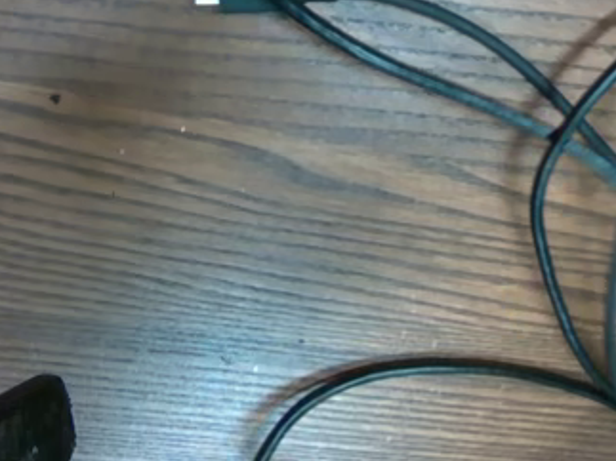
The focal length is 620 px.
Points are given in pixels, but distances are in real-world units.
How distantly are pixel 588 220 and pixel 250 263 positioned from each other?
0.121m

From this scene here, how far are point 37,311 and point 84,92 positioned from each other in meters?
0.073

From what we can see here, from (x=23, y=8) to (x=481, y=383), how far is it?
198 millimetres

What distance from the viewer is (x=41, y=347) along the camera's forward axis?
0.708ft

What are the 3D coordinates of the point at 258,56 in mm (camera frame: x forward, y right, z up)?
(188, -15, 53)

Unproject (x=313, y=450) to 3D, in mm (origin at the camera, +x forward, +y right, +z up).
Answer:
(239, 3, -82)

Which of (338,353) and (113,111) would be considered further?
(338,353)

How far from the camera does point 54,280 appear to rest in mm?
208

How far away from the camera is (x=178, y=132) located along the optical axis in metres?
0.195

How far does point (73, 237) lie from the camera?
0.204 meters

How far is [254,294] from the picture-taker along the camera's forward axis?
21.5cm

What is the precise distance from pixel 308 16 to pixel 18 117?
90mm

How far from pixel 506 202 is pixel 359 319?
0.216ft

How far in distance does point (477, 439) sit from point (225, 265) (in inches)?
4.81

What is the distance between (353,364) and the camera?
0.227 meters

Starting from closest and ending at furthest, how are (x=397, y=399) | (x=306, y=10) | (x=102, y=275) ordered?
1. (x=306, y=10)
2. (x=102, y=275)
3. (x=397, y=399)

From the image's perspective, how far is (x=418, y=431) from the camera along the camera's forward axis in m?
0.240

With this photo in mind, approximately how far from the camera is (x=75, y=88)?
188 mm

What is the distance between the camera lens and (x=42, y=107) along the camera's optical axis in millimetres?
190

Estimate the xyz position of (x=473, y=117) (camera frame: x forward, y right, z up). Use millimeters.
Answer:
(199, 55, 38)

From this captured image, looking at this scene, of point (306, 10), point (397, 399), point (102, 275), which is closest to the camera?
point (306, 10)

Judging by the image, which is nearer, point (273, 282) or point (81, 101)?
point (81, 101)

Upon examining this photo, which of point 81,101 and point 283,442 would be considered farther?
point 283,442
